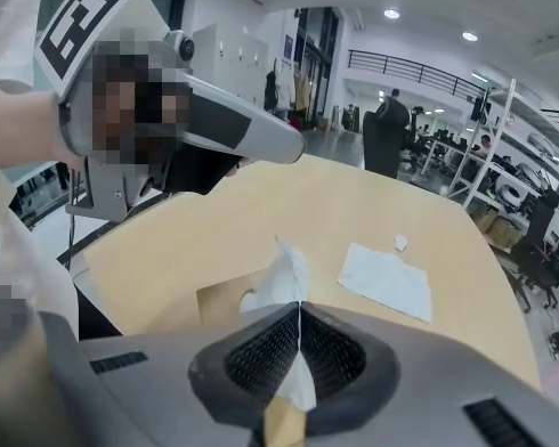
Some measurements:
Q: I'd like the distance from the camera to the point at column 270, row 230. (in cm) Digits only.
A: 38.2
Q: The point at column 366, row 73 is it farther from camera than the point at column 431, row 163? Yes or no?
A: yes
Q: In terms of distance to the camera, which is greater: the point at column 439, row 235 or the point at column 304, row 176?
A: point at column 304, row 176
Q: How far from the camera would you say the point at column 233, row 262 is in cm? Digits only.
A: 30.7
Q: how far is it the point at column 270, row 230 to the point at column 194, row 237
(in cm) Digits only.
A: 16.4
